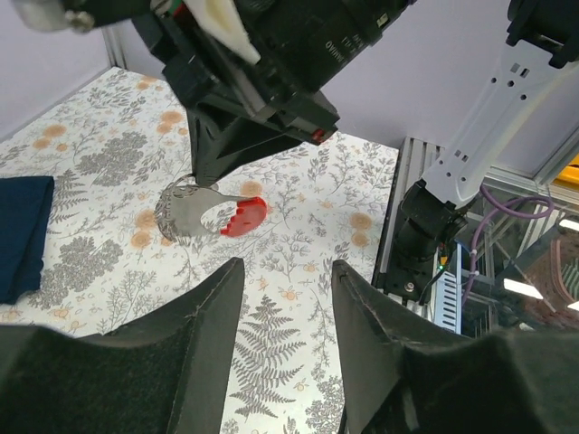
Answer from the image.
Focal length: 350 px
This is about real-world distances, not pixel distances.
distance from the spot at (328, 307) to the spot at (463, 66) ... 0.52 m
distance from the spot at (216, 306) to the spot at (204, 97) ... 0.07 m
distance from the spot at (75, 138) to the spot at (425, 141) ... 0.73 m
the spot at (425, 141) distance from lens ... 0.79 m
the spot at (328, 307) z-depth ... 0.50 m
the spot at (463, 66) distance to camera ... 0.66 m
